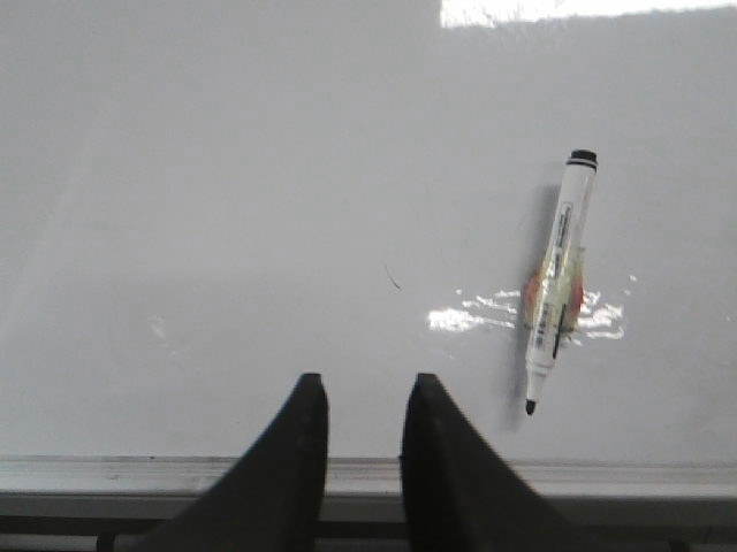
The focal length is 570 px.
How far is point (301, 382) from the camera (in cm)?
11.6
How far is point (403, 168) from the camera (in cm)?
32.4
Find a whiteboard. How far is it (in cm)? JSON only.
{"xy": [257, 194], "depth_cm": 32.4}
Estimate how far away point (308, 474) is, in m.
0.092
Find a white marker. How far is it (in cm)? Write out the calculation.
Pixel: (564, 246)
Edges: (530, 414), (582, 150)
Span in the image = √((582 - 530)² + (414 - 150)²) = 269 px
Physical span ≈ 14.1 cm
Depth = focal length · physical span / span in the image = 570 · 14.1 / 269 = 29.9 cm
